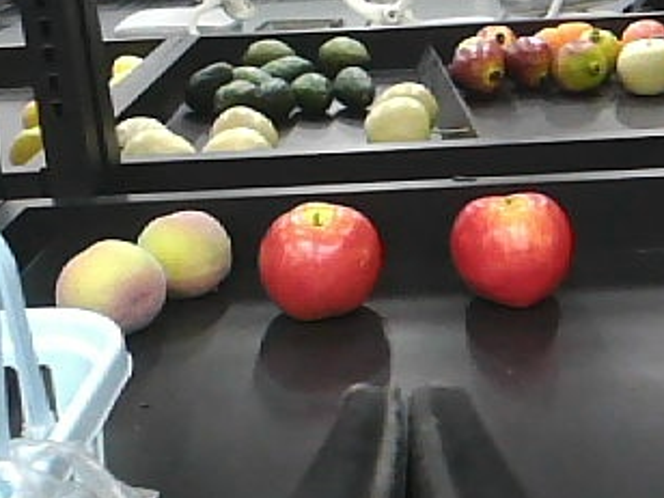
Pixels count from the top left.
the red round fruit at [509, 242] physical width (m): 0.095
